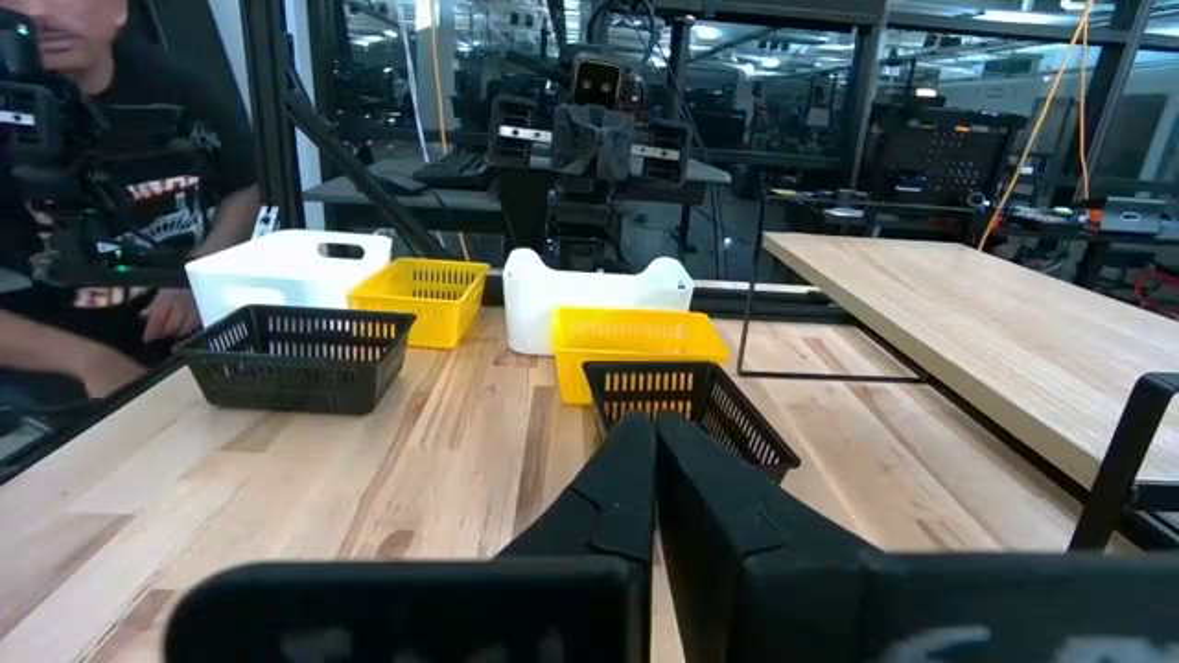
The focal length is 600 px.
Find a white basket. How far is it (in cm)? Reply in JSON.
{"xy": [542, 288], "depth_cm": 59.1}
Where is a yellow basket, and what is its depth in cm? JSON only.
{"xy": [599, 334], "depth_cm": 59.7}
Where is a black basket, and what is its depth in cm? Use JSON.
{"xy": [291, 360], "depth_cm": 45.4}
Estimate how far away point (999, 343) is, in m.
0.308
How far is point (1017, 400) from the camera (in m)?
0.242
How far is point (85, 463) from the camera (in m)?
0.393
